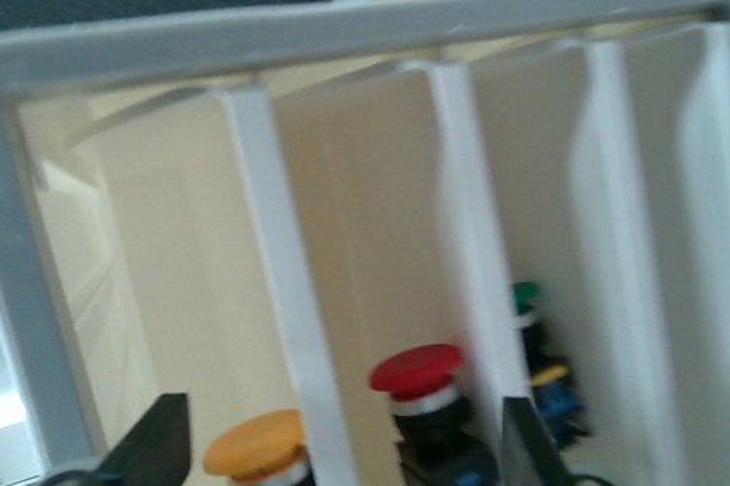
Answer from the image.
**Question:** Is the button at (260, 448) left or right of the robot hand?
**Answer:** Left, judging by the image.

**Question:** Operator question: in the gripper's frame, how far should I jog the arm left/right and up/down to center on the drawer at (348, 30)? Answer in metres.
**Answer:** Move the gripper 0.001 metres right and 0.115 metres up.

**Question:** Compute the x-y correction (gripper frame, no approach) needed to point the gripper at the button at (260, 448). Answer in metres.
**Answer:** The alignment correction needed for the button at (260, 448) in the gripper's frame is 0.031 metres left and 0.020 metres down.

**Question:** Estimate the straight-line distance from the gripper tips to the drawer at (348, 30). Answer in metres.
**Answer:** Looks like 0.116 metres.

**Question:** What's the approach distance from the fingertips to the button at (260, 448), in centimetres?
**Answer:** 3.0 centimetres ahead.

